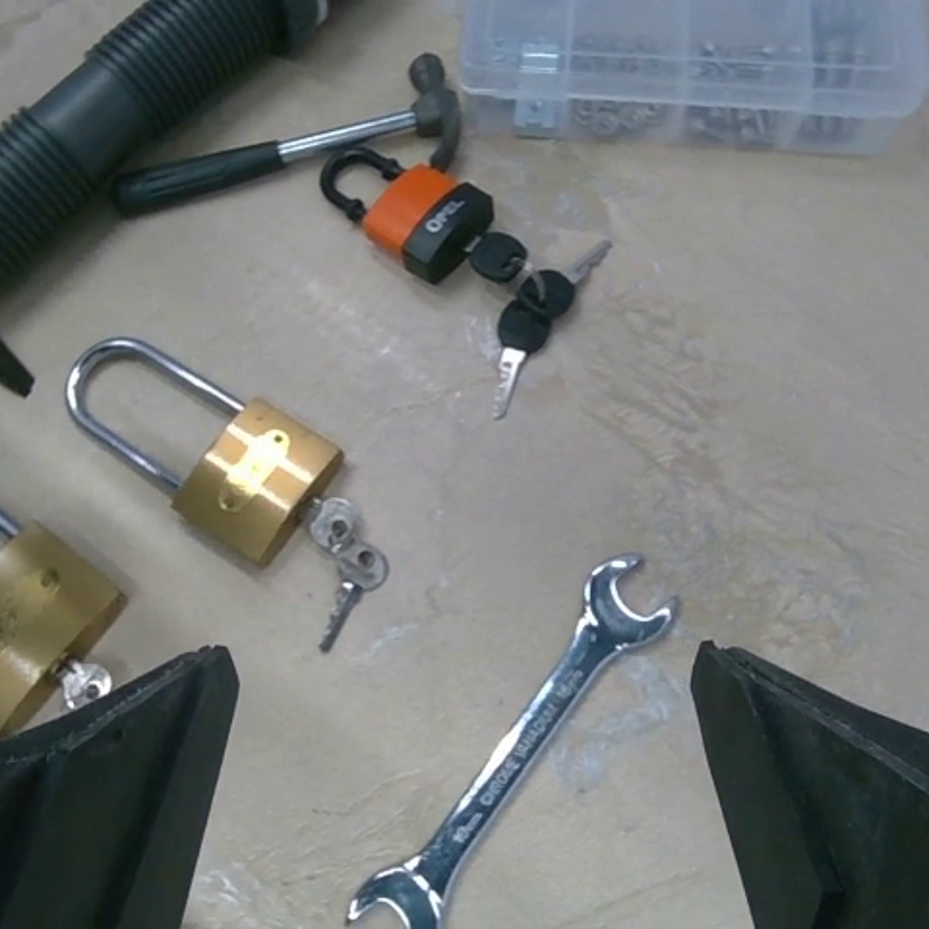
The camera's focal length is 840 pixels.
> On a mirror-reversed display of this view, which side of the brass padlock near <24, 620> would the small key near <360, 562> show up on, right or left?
Left.
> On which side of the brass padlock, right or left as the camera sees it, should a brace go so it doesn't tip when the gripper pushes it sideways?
Left.
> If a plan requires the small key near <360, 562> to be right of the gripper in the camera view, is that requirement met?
No.
